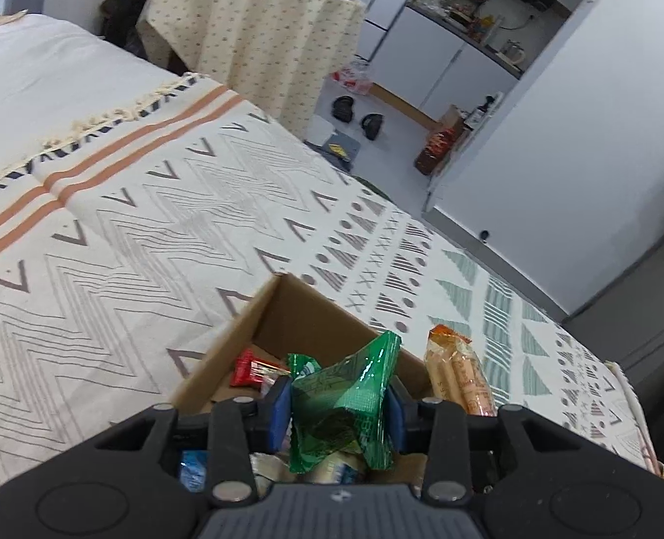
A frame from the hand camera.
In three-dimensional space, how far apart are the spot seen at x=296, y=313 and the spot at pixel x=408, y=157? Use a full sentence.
Taking depth into account, the spot seen at x=296, y=313 and the spot at pixel x=408, y=157 are 1815 millimetres apart.
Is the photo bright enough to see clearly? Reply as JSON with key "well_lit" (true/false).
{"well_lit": true}
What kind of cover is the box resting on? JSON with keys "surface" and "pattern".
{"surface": "cloth", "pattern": "geometric"}
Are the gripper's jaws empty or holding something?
They are holding a shiny green packet.
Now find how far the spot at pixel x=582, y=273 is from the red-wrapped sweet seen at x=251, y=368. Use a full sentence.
The spot at pixel x=582, y=273 lies at a distance from the red-wrapped sweet seen at x=251, y=368 of about 1670 millimetres.
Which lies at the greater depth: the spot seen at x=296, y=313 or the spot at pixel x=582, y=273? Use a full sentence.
Comparing how far the spot seen at x=296, y=313 and the spot at pixel x=582, y=273 are from the camera, the farther is the spot at pixel x=582, y=273.
